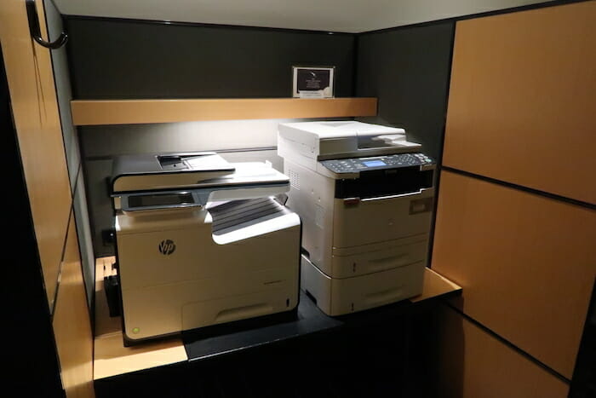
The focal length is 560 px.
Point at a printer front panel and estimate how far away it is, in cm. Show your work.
Location: (200, 275)
Opposite edges: (120, 277), (297, 272)
Span in pixels = sqrt((297 - 120)^2 + (277 - 272)^2) = 177 px
True span: about 51.0 cm
Distance = focal length * true span / span in pixels = 560 * 51.0 / 177 = 161.4 cm
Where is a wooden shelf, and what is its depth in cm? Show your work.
Location: (216, 108)
Opposite edges: (73, 113), (375, 106)
Span in pixels = sqrt((375 - 73)^2 + (113 - 106)^2) = 302 px
True span: about 102.3 cm
Distance = focal length * true span / span in pixels = 560 * 102.3 / 302 = 189.7 cm
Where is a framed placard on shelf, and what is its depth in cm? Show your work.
Location: (313, 82)
Opposite edges: (293, 83), (334, 81)
Span in pixels = sqrt((334 - 293)^2 + (83 - 81)^2) = 41 px
True span: about 15.9 cm
Distance = focal length * true span / span in pixels = 560 * 15.9 / 41 = 217.2 cm
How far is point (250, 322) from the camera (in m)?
1.72
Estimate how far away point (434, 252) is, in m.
2.00
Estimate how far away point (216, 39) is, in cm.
203.0
